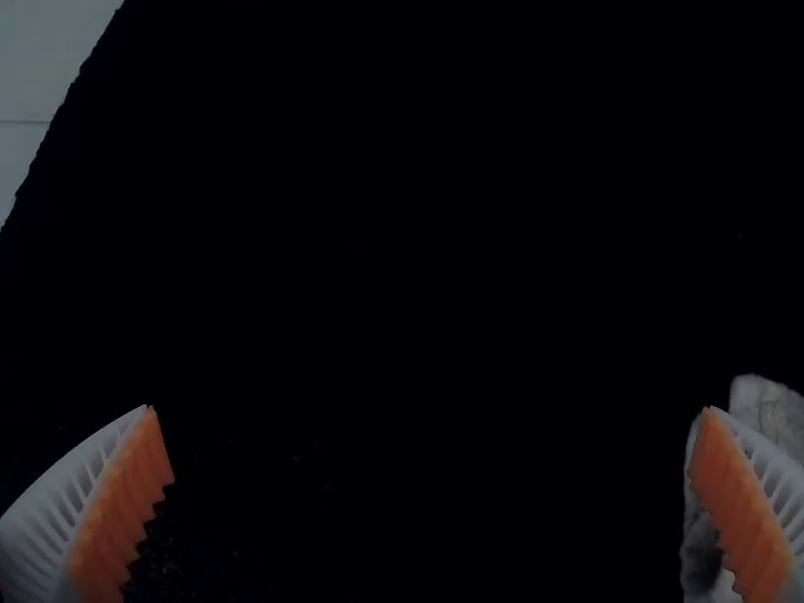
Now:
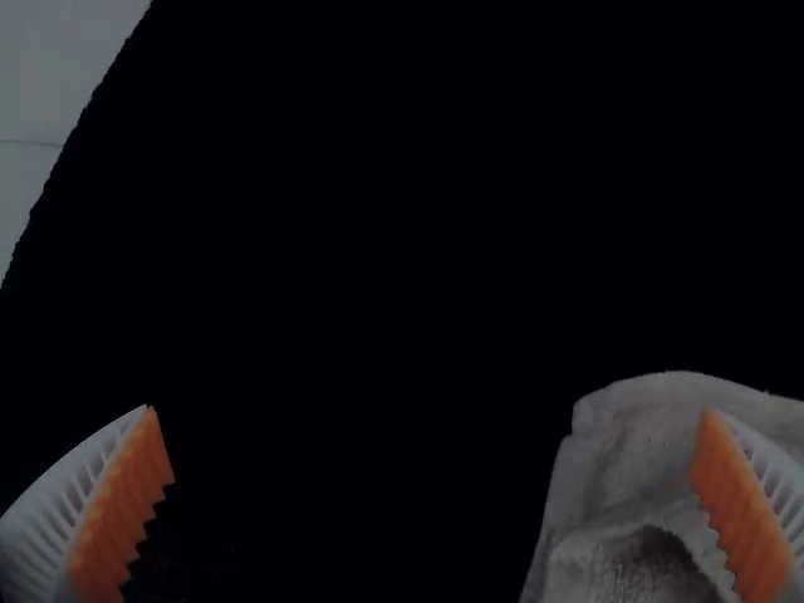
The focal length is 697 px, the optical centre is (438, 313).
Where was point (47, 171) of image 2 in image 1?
[33, 150]
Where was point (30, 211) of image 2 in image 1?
[16, 193]
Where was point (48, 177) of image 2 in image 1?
[34, 157]
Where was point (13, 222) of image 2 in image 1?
out of view
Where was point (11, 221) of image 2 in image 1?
out of view
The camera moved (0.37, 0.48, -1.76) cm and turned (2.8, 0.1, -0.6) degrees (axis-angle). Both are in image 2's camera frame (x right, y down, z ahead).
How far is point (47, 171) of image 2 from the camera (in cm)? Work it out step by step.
Match in image 1: (33, 150)
Lens distortion: too large to triangulate
Estimated depth ≈ 28.2 cm
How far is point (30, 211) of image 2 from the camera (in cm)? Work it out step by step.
Match in image 1: (16, 193)
Lens distortion: too large to triangulate
Estimated depth ≈ 26.4 cm
